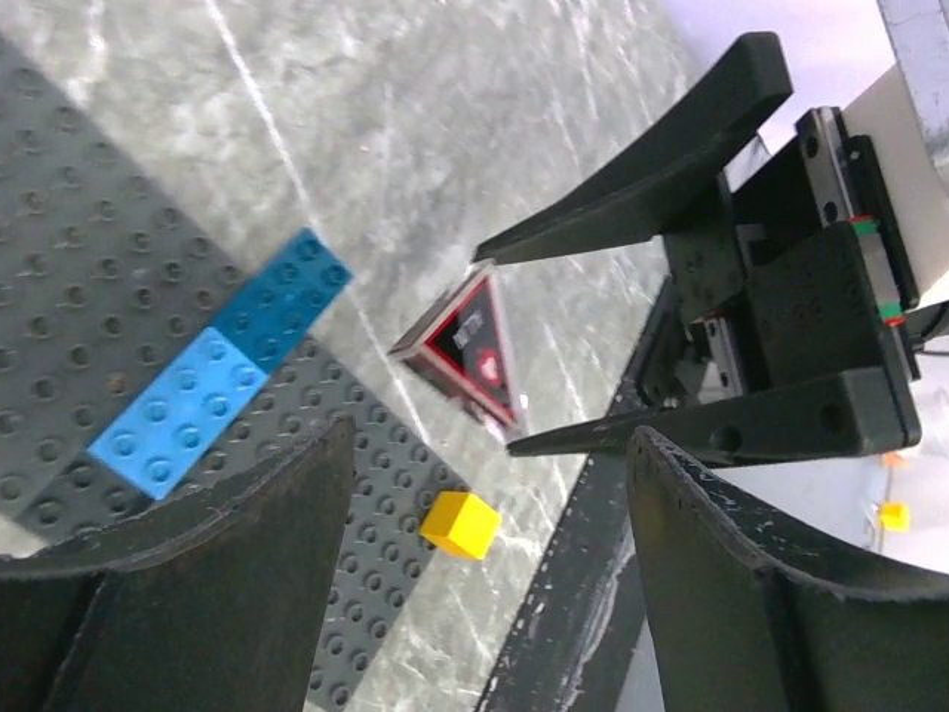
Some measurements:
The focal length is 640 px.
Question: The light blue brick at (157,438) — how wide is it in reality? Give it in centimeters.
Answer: 3.2

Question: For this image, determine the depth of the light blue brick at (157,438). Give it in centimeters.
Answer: 24.3

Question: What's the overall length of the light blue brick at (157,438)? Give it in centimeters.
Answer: 6.4

